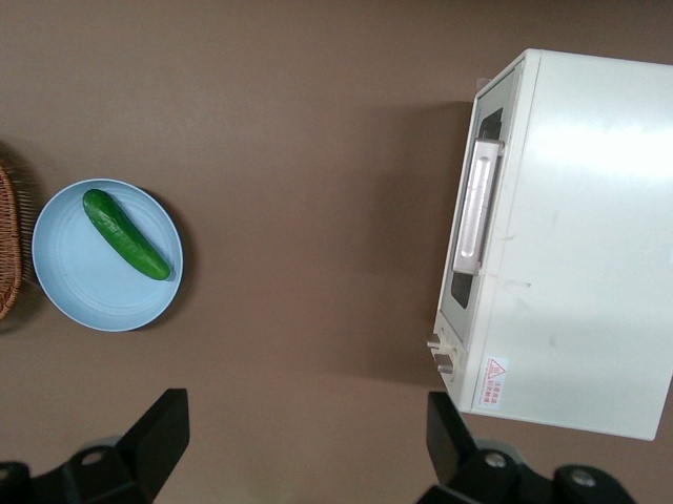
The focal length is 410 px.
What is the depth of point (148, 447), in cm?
10.8
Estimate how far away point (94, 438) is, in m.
0.65
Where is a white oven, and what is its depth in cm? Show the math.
Pixel: (589, 240)
Edge pixels: (540, 424), (596, 57)
Apparent size = sqrt((596 - 540)^2 + (424 - 57)^2) = 371 px
Actual size ≈ 35.3 cm
Depth = focal length * actual size / apparent size = 410 * 35.3 / 371 = 39.0 cm
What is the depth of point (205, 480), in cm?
65.7
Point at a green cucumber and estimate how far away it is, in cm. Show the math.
Pixel: (125, 234)
Edge pixels: (86, 191), (159, 279)
Apparent size = sqrt((159 - 86)^2 + (279 - 191)^2) = 114 px
Actual size ≈ 15.7 cm
Depth = focal length * actual size / apparent size = 410 * 15.7 / 114 = 56.5 cm
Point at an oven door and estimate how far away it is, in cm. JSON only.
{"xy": [470, 285], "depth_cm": 42.5}
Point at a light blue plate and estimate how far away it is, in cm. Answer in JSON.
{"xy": [73, 293], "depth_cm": 60.8}
